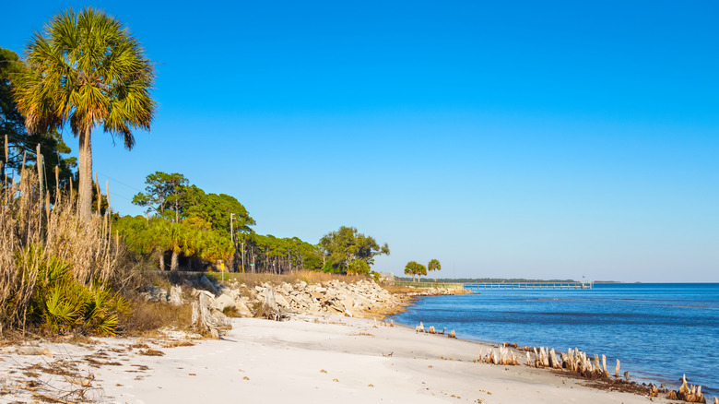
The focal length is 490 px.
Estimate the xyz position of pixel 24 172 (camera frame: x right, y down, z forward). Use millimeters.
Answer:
(-7593, -658, 11070)

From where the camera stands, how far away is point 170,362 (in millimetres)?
8930

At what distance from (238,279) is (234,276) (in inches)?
155

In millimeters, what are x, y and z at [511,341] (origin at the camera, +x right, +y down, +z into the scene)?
(7958, 7329, 25641)

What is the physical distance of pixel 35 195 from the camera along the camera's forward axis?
12.4m

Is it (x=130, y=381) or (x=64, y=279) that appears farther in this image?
(x=64, y=279)

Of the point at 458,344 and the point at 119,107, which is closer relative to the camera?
the point at 119,107

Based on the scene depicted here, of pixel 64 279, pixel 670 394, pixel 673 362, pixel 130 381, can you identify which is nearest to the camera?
pixel 130 381

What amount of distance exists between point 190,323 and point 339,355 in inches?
183

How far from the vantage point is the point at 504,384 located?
40.1ft

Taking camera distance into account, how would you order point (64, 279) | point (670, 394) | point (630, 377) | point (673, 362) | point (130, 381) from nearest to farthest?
point (130, 381)
point (64, 279)
point (670, 394)
point (630, 377)
point (673, 362)

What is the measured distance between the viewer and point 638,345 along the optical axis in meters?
25.6

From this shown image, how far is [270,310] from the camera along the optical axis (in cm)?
2184

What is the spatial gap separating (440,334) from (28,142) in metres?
25.6

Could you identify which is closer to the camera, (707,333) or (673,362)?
(673,362)

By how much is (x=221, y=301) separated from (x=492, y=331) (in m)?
18.2

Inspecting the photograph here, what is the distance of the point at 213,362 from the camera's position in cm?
975

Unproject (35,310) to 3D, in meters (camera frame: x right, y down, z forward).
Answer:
(-6.41, 2.14, 9.67)

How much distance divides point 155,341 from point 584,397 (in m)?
10.1

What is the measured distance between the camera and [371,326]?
2548 cm

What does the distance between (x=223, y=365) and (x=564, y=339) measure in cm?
2343

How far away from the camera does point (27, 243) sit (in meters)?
10.1

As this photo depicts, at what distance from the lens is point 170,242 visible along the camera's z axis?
34.4 metres
